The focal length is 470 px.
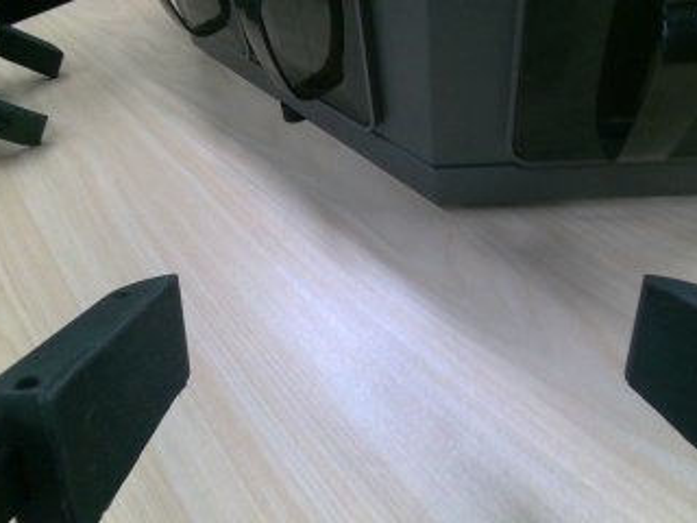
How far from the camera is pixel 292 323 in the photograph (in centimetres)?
19.0

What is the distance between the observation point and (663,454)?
141 mm

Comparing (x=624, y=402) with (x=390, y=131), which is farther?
(x=390, y=131)

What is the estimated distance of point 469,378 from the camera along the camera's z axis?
0.542 ft

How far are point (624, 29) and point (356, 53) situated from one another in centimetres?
9.5

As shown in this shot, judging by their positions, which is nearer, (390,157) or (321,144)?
(390,157)

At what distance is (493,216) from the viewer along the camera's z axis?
21.2cm

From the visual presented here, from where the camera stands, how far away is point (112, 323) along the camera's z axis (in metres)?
0.07

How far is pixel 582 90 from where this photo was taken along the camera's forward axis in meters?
0.16

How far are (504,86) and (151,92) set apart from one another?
0.26 meters

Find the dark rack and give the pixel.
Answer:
(558, 99)

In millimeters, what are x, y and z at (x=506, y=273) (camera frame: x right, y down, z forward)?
(65, 5, 191)

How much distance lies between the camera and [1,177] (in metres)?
0.29

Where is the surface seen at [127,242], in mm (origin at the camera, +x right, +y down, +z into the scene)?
(-108, -9, 235)

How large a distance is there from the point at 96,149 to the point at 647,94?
0.950ft

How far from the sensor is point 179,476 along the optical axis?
15.8 centimetres

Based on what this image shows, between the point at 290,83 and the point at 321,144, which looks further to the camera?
the point at 321,144
